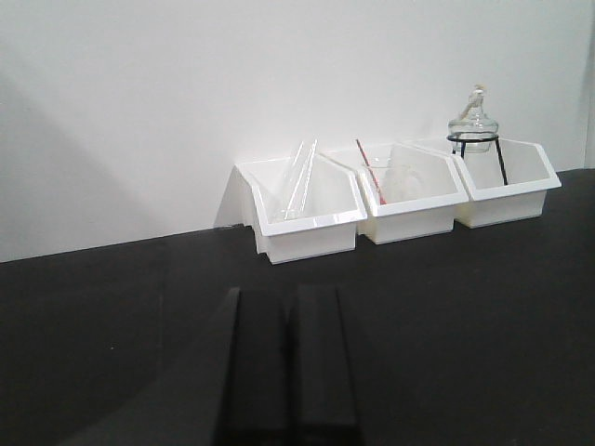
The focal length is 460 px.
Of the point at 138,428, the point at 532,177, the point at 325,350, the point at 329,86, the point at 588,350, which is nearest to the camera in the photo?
the point at 138,428

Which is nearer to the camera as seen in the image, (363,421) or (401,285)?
(363,421)

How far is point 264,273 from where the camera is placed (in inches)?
24.52

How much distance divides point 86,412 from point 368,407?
39.5 cm

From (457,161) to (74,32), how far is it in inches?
23.97

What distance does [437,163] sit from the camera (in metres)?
0.715

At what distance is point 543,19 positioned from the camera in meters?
0.879

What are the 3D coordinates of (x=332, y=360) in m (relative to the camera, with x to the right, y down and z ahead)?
(0.008, 0.029, 0.085)

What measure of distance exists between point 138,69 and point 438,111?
0.543 m

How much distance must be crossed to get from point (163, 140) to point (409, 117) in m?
0.451

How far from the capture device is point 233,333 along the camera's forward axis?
0.094 metres

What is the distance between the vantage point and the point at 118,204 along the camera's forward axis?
772mm

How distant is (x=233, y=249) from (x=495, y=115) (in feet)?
1.908

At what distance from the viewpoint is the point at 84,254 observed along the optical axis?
75.2 centimetres

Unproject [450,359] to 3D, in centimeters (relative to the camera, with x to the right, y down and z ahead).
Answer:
(14.7, 14.1, 41.5)

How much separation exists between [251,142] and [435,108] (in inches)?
14.10

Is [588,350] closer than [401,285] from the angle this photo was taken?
Yes

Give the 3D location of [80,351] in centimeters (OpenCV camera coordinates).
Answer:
(-21.5, 15.6, 48.1)

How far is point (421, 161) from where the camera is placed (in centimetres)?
76.0

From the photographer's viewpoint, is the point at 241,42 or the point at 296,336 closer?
the point at 296,336

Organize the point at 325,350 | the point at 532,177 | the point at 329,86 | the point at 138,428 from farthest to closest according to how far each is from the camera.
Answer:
the point at 329,86
the point at 532,177
the point at 325,350
the point at 138,428

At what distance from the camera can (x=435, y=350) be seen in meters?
0.429

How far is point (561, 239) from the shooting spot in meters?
0.643
